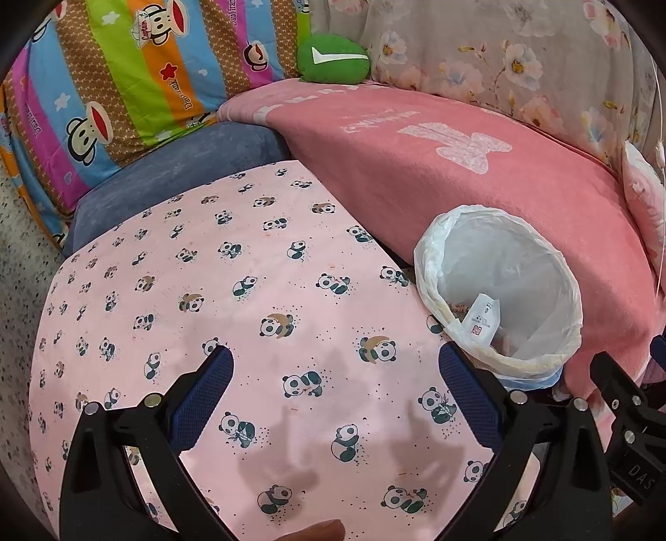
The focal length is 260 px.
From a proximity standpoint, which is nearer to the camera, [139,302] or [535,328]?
[139,302]

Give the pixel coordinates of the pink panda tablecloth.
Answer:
(249, 300)

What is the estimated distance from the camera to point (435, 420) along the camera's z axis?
0.18m

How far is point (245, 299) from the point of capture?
27.4 cm

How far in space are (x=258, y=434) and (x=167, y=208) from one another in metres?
0.44

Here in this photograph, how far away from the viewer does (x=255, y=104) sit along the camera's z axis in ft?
2.48

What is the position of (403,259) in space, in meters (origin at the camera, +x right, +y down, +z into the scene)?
(0.153, -0.024, 0.549)

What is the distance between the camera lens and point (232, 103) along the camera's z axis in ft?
2.69

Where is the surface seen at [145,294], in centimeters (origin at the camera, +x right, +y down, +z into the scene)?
(-25.7, 3.2, 28.1)

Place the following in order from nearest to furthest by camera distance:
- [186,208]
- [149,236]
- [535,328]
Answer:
[535,328] < [149,236] < [186,208]

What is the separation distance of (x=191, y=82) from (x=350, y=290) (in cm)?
99.2

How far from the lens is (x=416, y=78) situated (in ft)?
2.83

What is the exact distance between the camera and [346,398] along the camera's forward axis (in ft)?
0.66

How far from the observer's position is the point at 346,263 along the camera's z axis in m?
0.30

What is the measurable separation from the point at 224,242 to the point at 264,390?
21.9 cm

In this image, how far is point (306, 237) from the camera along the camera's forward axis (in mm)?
337

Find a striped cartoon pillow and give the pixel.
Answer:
(124, 83)

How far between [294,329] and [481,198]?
0.35m

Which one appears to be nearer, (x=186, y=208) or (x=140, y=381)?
(x=140, y=381)
